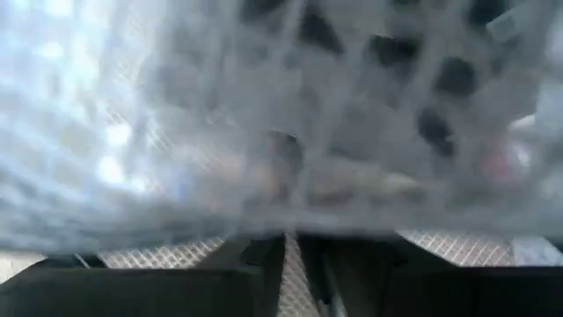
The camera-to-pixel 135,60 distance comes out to 4.7 in.
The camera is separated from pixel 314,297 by 4.1 in.
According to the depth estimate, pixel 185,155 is 4.5 in from the camera.
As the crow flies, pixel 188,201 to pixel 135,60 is 2.5 in.
